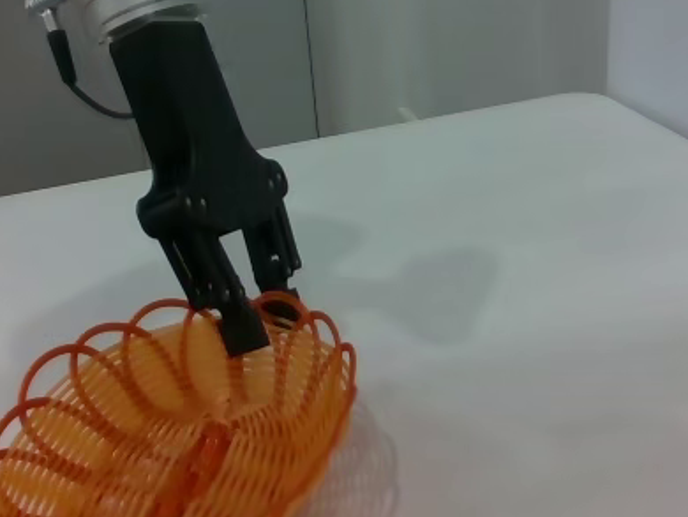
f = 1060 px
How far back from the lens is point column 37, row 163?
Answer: 1972mm.
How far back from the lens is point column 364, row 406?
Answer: 511mm.
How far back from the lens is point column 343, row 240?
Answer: 662mm.
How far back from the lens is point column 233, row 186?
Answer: 436mm.
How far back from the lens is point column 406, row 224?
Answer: 678mm.
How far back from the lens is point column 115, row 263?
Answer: 650mm.
